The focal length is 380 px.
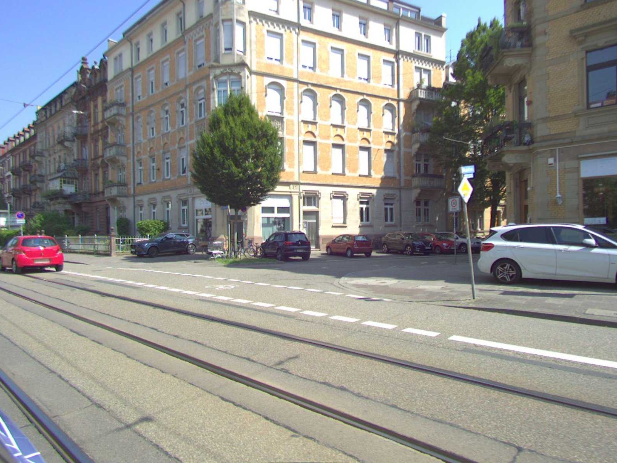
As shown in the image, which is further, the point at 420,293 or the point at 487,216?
the point at 487,216

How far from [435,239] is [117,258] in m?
21.9

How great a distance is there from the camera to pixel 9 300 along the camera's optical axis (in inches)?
350

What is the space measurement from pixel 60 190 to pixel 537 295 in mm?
48997

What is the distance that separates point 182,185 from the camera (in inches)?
1205

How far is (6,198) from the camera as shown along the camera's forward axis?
6780 cm

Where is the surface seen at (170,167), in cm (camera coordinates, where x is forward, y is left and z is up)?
(3176, 1143, 513)

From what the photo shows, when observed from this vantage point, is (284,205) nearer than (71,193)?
Yes

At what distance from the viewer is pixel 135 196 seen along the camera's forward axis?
35.8 m

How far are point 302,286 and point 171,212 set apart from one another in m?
23.8

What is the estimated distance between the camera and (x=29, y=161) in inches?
2352

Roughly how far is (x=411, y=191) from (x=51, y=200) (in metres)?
42.0

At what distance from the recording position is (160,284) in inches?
457

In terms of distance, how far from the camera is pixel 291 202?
28683mm

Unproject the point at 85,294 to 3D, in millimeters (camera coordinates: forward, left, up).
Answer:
(9584, 5585, -1524)

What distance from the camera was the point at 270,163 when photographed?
2127cm

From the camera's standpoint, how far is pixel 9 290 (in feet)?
34.4

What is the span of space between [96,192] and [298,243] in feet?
104

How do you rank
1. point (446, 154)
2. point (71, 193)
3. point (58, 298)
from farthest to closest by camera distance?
point (71, 193)
point (446, 154)
point (58, 298)

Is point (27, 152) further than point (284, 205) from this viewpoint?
Yes

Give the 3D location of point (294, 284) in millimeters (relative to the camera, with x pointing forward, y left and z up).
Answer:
(11708, 440, -1553)

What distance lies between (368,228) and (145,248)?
17.1 meters

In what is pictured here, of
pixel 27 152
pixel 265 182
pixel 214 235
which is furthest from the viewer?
pixel 27 152
